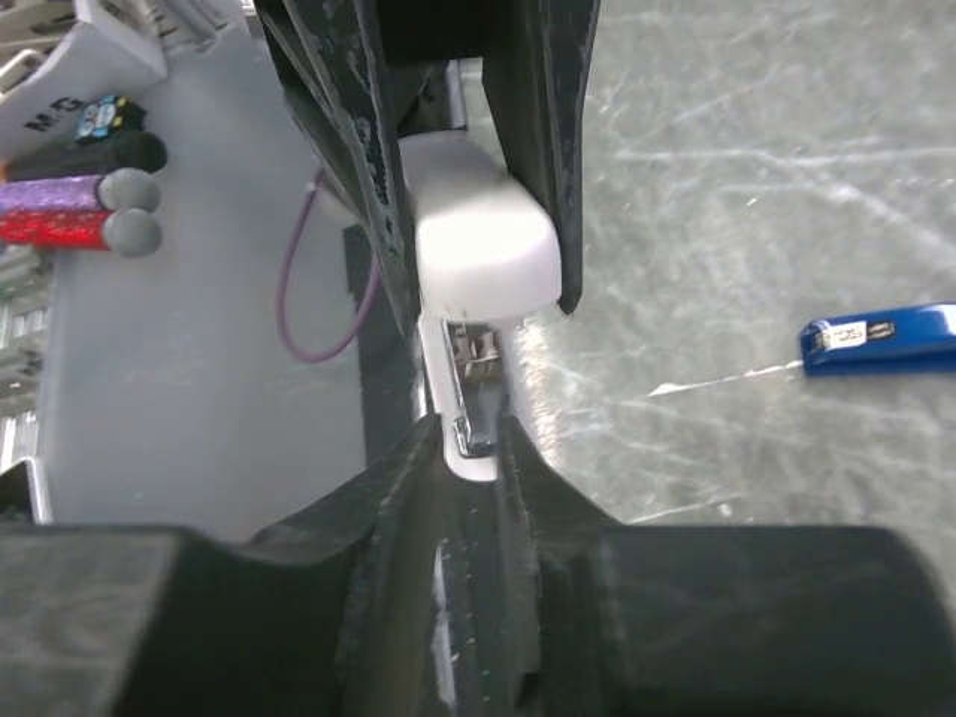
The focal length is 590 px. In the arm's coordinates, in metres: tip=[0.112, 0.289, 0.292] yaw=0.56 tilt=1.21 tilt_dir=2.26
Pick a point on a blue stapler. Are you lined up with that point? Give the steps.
Blue stapler: pixel (911, 339)
Going straight down, the gripper lands at: (616, 503)
Offset right in the image ~ 0.177 m
Offset up in the image ~ 0.083 m
Image right, in the arm's axes = (cos(yaw), sin(yaw)) = (cos(0.56), sin(0.56)) = (0.847, 0.531)
Image up, in the arm's axes = (-sin(yaw), cos(yaw)) = (-0.531, 0.847)
Move = offset right * image right + offset up * image up = 0.177 * (0.847, 0.531) + 0.083 * (-0.531, 0.847) = (0.106, 0.164) m
Target = tip + move = (0.112, 0.289) + (0.106, 0.164) = (0.218, 0.453) m
Length of the move = sqrt(0.106**2 + 0.164**2) = 0.195 m
Lined up (within 0.02 m)? 0.195 >= 0.02, so no
